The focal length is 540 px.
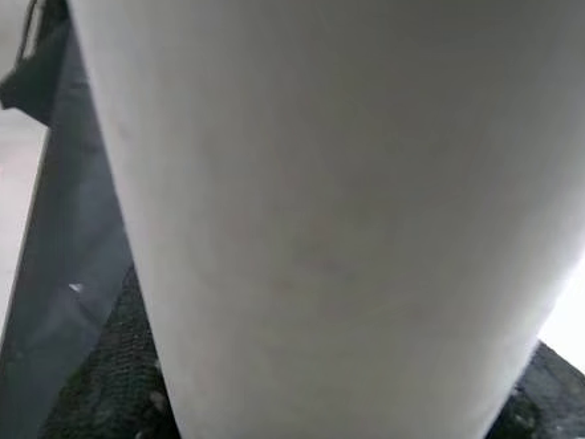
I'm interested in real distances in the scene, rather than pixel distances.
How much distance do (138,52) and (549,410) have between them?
0.06 m

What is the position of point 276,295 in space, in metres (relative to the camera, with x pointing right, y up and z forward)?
(-0.002, -0.007, 0.048)

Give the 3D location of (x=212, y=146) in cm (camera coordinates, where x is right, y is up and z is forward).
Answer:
(-0.6, 0.6, 4.2)

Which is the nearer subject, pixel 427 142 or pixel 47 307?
pixel 427 142

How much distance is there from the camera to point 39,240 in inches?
11.68

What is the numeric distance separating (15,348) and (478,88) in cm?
26.3

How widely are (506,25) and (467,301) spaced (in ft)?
0.08

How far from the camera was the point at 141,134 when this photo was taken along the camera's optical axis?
0.04 metres

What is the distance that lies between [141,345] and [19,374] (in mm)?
211

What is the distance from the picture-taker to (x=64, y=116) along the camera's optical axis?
1.236 ft

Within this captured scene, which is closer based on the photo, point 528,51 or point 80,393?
point 528,51

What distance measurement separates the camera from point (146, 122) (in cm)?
4.4

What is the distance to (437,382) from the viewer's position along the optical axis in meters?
0.06

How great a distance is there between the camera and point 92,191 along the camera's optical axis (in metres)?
0.32

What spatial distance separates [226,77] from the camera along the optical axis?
3.9cm

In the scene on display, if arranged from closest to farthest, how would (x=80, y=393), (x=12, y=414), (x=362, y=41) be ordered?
(x=362, y=41)
(x=80, y=393)
(x=12, y=414)

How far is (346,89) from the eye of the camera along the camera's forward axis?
3.8 cm

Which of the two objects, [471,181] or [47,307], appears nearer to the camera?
[471,181]

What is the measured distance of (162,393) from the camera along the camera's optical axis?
60 mm

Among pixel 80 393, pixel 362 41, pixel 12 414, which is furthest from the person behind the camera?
pixel 12 414

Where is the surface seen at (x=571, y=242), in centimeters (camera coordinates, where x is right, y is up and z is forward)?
(2.5, -0.2, 5.0)

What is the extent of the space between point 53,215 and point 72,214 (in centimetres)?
1.1

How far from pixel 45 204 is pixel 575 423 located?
0.32 metres
